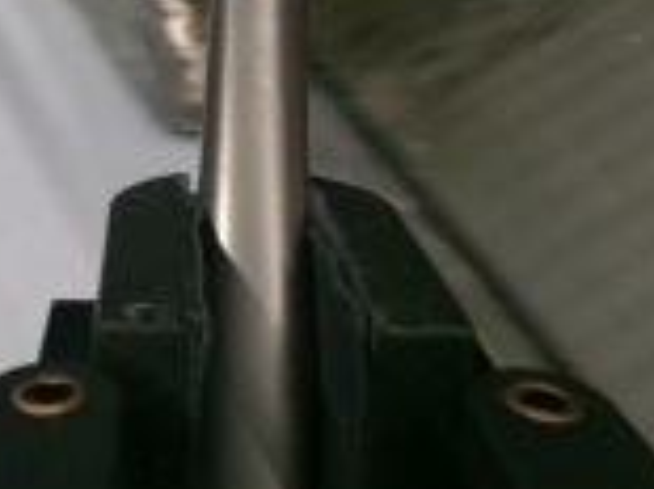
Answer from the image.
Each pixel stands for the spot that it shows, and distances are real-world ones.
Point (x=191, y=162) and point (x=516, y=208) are 7.8 cm apart.
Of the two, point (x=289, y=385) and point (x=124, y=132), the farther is point (x=124, y=132).
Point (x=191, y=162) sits 22.5 cm from the camera.
